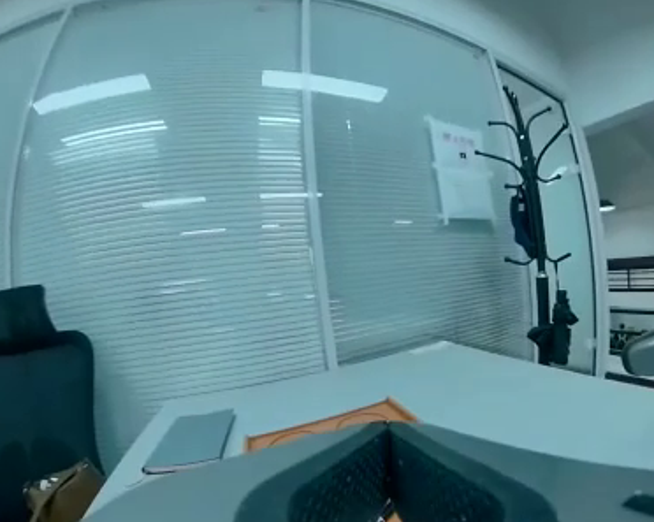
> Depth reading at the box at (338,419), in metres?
0.381 m
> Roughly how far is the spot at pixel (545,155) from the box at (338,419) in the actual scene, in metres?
2.084 m
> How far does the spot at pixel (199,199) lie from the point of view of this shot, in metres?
0.830 m
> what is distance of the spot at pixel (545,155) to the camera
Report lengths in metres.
1.421 m
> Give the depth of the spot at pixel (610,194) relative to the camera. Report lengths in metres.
2.226 m
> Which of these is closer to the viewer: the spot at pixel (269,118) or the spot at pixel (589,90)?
the spot at pixel (269,118)
